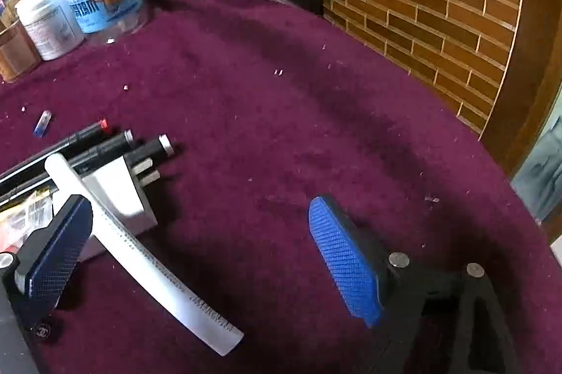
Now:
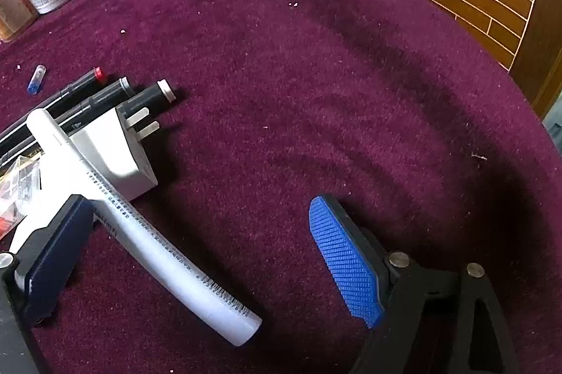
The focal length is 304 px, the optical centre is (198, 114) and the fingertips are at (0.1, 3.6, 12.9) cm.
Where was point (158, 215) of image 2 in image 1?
[157, 247]
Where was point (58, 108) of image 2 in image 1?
[66, 152]
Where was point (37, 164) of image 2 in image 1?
[49, 199]
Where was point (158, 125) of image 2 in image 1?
[158, 175]
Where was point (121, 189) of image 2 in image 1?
[126, 225]
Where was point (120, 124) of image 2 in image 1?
[128, 171]
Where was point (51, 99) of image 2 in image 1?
[59, 144]
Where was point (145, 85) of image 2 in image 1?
[147, 138]
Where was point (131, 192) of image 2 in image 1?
[135, 228]
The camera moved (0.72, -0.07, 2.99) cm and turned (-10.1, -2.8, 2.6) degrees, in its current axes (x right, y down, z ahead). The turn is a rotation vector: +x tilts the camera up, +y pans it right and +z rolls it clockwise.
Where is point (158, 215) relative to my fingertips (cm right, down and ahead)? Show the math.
In image 1: (157, 247)
Lens distortion: too large to triangulate
Depth by eye ≈ 14.2 cm
Right of the camera ≈ -2.0 cm
Down from the camera ≈ 4.9 cm
From the fingertips = (right, down, depth) − fingertips = (-2.0, 4.9, 14.2) − (0.1, 3.6, 12.9) = (-2.1, 1.3, 1.3) cm
Would closing now pinch that exact spot? maybe
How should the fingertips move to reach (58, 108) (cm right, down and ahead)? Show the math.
In image 1: (66, 152)
Lens distortion: small
Without the rotation = (66, 152) rotated by (10.1, 2.8, -2.6) degrees = (85, 103)
Shift in x = 85 − 58 = 27 px
Pixels from centre = 85 − 198 = -113 px
Depth = (focal length × move right − pixels from centre × move ahead) / shift = (304 × 0.72 − (-113) × 2.99) / 27 = (218.88 − (-337.87)) / 27 = 556.75 / 27 = 20.6 cm
Right of the camera ≈ -10.2 cm
Down from the camera ≈ -0.4 cm
From the fingertips = (right, down, depth) − fingertips = (-10.2, -0.4, 20.6) − (0.1, 3.6, 12.9) = (-10.3, -4.0, 7.7) cm
Would closing now pinch that exact spot? no
